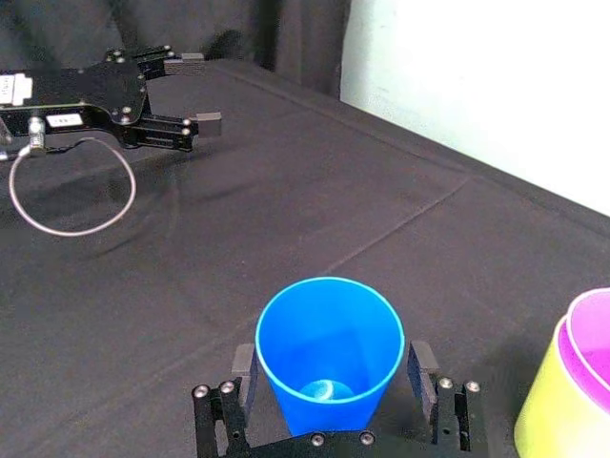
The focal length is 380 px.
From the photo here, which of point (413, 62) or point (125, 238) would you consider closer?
point (125, 238)

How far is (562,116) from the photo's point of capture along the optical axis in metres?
0.574

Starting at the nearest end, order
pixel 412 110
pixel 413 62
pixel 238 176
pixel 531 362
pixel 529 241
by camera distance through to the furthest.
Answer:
pixel 531 362 < pixel 529 241 < pixel 238 176 < pixel 413 62 < pixel 412 110

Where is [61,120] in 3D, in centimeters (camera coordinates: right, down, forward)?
(-18.0, -8.3, 27.0)

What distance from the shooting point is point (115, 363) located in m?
0.243

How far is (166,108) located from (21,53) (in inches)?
9.74

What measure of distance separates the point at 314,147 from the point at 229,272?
222mm

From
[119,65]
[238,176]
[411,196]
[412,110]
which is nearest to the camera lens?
[119,65]

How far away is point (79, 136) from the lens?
491mm

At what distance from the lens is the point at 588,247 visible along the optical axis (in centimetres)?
31.8

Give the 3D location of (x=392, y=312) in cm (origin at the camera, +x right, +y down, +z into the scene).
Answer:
(3.9, 3.6, 17.3)

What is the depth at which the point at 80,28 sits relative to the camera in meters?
0.601

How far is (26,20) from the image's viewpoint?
562mm

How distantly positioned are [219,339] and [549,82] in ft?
2.018

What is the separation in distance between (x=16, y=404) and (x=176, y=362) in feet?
0.306

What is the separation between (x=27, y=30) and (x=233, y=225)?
0.518 meters

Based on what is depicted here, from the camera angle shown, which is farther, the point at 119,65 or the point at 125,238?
the point at 125,238

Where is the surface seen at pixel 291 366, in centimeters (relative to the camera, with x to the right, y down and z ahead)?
(-1.0, 7.3, 20.9)

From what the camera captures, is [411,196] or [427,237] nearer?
[427,237]

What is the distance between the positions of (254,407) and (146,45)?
27.40 inches

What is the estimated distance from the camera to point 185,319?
0.269 m

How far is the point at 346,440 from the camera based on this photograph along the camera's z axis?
12.0 centimetres

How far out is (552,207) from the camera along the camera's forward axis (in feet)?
1.183
